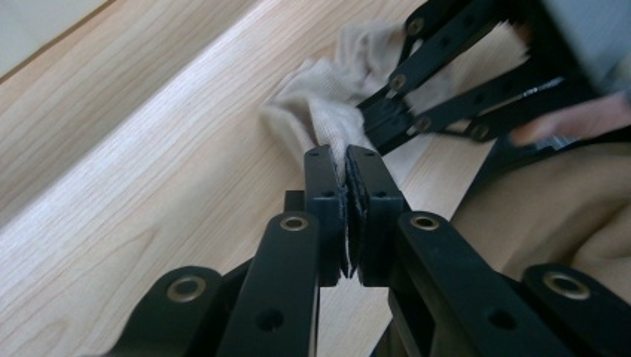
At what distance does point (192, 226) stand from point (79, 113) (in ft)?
0.23

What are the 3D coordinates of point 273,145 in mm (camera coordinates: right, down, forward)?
(-22, -18, 171)

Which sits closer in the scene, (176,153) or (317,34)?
(176,153)

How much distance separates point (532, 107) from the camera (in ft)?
0.37

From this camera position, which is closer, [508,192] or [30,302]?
[30,302]

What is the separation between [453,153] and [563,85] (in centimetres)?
10.2

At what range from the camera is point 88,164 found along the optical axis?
0.467ft

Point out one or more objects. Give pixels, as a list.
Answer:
- beige sock (328, 112)

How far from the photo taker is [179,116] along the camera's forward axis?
0.16 m

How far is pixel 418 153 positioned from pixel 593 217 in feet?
0.44

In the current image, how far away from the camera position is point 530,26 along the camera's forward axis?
0.347ft

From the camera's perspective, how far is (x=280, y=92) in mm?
174

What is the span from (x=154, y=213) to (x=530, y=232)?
0.23 m

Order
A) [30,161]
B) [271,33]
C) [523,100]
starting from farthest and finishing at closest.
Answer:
[271,33]
[30,161]
[523,100]

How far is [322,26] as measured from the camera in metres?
0.19

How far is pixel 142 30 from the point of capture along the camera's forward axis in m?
0.16

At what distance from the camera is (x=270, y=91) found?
0.17 m

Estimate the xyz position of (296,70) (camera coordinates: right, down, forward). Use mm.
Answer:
(-10, -61, 181)
